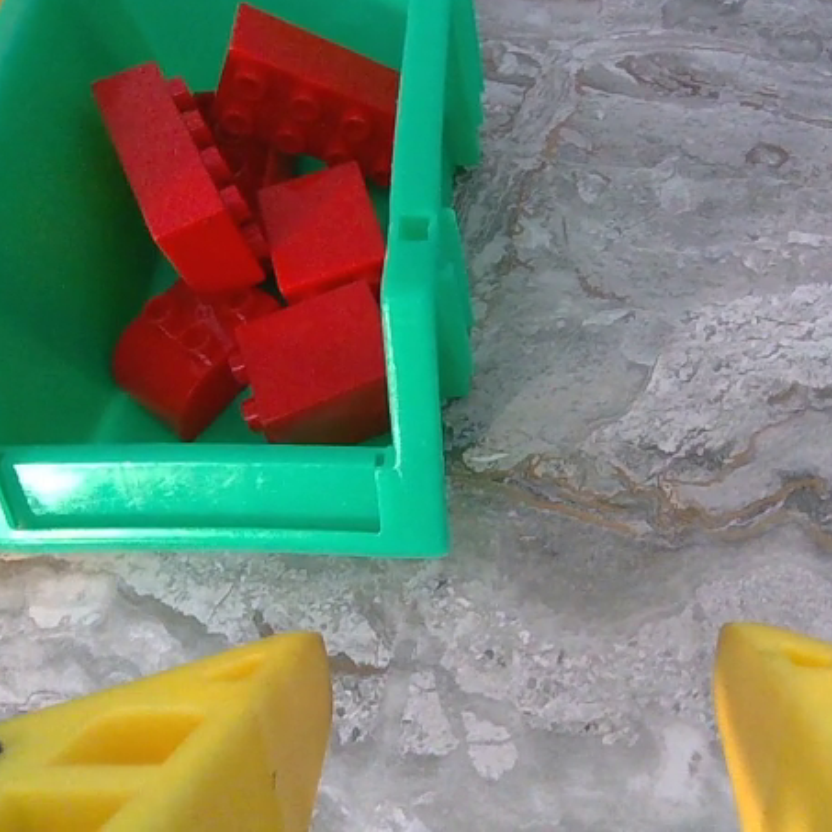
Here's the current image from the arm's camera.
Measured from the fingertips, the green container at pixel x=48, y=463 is 5.2 in away.
